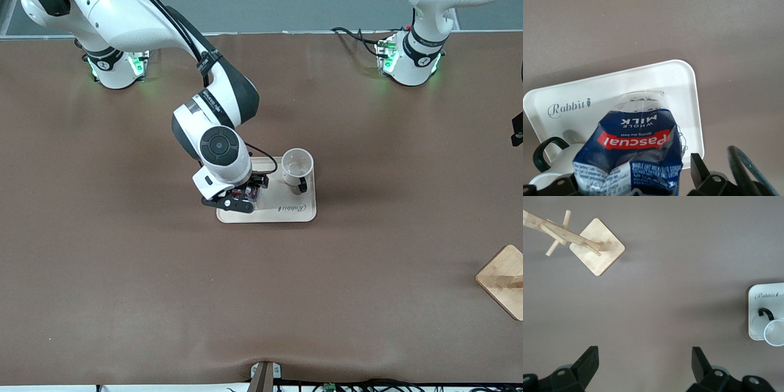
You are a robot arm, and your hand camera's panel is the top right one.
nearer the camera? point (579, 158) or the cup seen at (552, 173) Point (579, 158) is in front.
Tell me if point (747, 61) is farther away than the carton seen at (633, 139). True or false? True.
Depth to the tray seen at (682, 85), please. About 27.8 centimetres.
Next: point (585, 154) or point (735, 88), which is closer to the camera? Should be point (585, 154).
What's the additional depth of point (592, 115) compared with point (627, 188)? It's 20.2 centimetres deeper.
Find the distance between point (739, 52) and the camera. Depth: 26.5 centimetres.
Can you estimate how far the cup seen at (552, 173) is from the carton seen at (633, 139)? Close to 19.1 centimetres.
